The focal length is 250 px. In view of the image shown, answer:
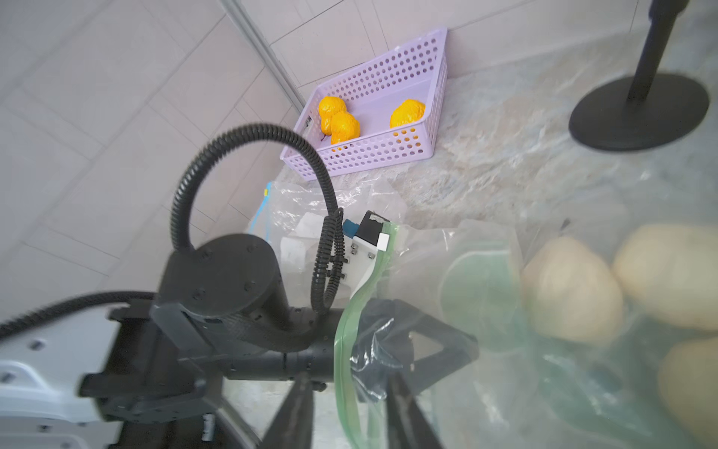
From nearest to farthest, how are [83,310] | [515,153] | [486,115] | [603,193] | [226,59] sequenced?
[83,310]
[603,193]
[515,153]
[486,115]
[226,59]

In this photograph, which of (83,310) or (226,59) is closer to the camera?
(83,310)

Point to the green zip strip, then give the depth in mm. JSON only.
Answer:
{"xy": [346, 350], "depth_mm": 179}

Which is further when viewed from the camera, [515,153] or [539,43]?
[539,43]

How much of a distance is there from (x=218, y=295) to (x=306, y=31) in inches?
27.50

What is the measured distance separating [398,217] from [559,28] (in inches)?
15.58

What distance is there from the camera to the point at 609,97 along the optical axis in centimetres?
33.1

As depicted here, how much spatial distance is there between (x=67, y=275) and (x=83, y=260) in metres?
0.035

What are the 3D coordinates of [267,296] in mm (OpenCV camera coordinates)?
(-50, 35, 158)

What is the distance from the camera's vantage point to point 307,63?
27.72 inches

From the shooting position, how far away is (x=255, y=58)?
711mm

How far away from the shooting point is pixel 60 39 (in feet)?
1.495

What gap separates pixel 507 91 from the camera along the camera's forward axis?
0.445 metres

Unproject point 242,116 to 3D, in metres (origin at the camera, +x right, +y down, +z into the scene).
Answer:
(-0.298, -0.317, 0.708)

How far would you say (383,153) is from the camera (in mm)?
486

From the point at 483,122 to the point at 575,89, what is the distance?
0.124 metres

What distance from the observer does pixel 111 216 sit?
536 millimetres

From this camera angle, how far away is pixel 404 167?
1.587 ft
